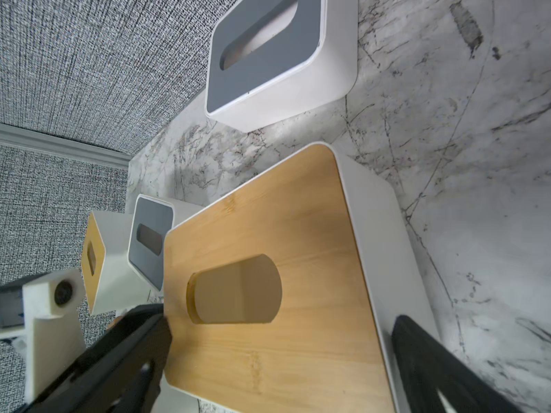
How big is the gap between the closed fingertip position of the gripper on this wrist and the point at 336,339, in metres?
0.026

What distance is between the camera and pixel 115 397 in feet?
0.229

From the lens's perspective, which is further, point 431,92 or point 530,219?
point 431,92

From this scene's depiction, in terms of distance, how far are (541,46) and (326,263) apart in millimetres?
178

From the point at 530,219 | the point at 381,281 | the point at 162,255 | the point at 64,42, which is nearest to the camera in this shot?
the point at 381,281

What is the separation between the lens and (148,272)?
1.230 ft

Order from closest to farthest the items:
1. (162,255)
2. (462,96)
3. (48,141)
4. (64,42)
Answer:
(462,96)
(162,255)
(64,42)
(48,141)

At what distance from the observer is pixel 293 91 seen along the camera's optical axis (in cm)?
21.9

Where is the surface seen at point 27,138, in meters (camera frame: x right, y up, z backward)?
(-0.648, 0.166, -0.619)

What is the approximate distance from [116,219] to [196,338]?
19.45 inches

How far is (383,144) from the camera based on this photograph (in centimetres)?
19.2

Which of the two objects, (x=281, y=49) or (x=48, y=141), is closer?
(x=281, y=49)

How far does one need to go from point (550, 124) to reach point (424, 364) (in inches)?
5.93

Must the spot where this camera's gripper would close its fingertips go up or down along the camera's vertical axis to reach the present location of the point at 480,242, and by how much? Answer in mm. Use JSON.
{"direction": "up", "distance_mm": 27}

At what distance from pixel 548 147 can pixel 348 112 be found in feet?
0.445

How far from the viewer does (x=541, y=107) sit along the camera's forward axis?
0.425 ft

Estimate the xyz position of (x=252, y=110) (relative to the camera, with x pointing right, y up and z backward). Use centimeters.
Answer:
(-2.5, 10.2, -26.1)

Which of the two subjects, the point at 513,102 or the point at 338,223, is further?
the point at 513,102

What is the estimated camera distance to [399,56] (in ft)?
0.619

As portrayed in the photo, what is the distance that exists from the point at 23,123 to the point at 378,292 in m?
0.867

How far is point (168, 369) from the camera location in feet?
0.665

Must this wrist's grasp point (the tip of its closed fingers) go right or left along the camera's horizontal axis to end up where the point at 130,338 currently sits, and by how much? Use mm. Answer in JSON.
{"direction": "left", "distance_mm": 53}

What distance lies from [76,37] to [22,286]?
1.290 ft

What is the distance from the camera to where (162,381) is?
1.105 feet

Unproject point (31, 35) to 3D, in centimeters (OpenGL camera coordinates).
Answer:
(-39.2, 25.6, -37.5)

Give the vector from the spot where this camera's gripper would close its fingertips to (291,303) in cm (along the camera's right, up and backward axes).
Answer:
(0.5, 0.1, -2.6)

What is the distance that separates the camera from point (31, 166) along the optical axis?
638mm
